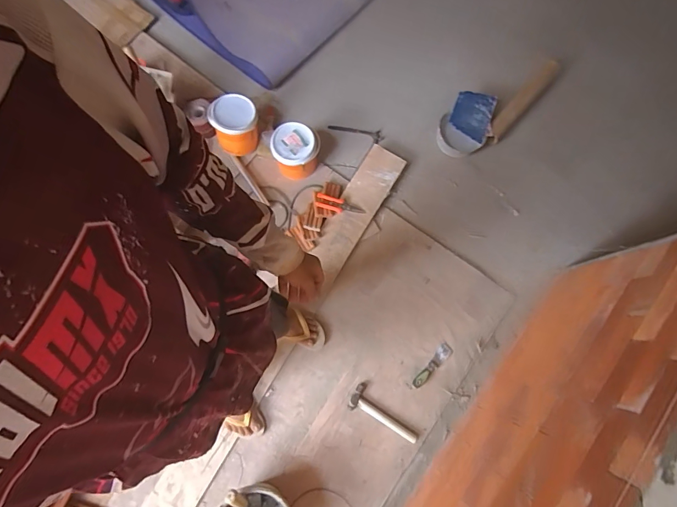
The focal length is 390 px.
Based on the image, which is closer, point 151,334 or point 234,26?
point 151,334

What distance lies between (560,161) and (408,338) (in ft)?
3.051

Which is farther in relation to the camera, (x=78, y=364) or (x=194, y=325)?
(x=194, y=325)

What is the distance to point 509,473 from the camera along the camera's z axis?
899mm

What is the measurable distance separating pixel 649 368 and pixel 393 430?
78.9cm

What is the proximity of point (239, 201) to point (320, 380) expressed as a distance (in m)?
0.962

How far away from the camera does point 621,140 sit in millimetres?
1520

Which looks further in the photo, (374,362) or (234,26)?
(234,26)

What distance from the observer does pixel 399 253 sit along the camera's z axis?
56.69 inches

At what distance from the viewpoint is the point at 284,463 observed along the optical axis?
1279 millimetres

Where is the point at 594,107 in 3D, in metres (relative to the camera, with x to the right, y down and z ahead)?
(1.048, -0.596, 1.561)

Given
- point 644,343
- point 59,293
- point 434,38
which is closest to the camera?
point 59,293

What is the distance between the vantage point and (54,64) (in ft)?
0.767

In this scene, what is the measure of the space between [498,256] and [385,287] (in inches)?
16.89

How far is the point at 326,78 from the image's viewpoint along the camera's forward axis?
1.662 meters

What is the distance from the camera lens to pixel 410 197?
4.876 ft

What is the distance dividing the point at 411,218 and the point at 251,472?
1043 mm

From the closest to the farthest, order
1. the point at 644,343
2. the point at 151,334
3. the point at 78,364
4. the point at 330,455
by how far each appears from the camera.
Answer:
1. the point at 78,364
2. the point at 151,334
3. the point at 644,343
4. the point at 330,455

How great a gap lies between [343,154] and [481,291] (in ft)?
2.416

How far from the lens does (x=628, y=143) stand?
5.012ft

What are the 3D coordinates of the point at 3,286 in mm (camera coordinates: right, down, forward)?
(-157, 15, 182)

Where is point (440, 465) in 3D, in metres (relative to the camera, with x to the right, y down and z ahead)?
(0.312, 0.644, 1.168)

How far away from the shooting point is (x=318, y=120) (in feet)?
5.417
